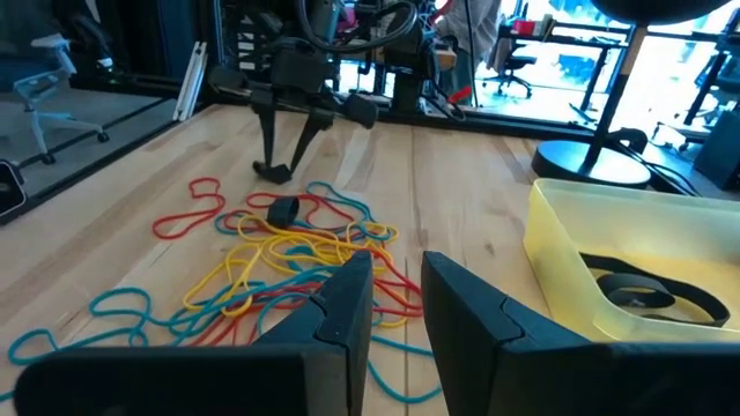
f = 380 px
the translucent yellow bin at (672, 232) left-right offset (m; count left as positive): -0.30
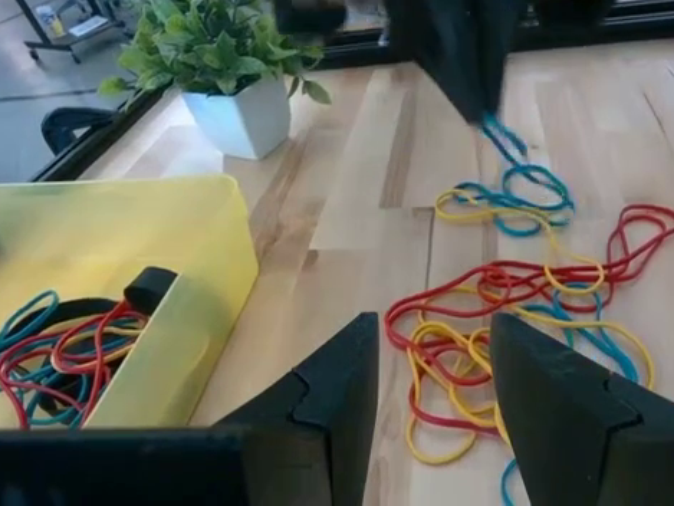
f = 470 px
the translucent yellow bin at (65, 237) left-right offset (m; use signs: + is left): +0.26
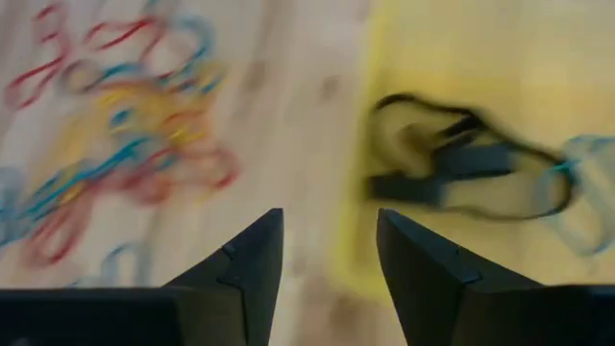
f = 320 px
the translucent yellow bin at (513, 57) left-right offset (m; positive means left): -0.16
